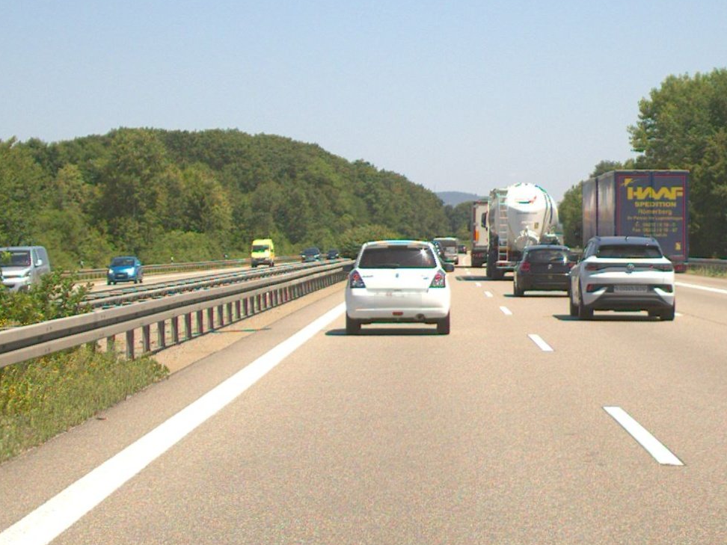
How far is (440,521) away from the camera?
14.0m

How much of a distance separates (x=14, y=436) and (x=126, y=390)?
5.82 metres

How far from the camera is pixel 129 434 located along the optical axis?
19977 millimetres

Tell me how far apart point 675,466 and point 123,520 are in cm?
465

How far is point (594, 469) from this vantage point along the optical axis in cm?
1708

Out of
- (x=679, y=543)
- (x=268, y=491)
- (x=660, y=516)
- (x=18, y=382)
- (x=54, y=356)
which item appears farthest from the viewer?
(x=54, y=356)

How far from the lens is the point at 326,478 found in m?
16.4

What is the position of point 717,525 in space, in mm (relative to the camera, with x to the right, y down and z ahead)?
(1921, 1361, 13845)

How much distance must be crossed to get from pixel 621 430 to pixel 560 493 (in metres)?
4.83

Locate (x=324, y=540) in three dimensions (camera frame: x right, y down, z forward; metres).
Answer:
(-0.20, 1.36, 13.11)

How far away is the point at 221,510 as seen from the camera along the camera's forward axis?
47.7 ft

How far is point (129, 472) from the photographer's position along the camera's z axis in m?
16.8

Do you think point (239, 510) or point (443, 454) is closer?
point (239, 510)

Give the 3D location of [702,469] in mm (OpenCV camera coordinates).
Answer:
(2270, 1309, 17102)

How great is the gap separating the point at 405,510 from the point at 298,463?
3145mm

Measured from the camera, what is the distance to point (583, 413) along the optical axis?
22233 millimetres

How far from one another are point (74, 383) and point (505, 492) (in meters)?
8.43

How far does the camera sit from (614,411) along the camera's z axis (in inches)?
895

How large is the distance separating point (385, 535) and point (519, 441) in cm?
627

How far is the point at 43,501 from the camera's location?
49.1 ft

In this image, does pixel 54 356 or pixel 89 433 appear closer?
pixel 89 433

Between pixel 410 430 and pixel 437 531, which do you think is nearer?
pixel 437 531

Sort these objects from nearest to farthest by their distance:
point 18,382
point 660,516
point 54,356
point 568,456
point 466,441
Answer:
point 660,516
point 568,456
point 466,441
point 18,382
point 54,356
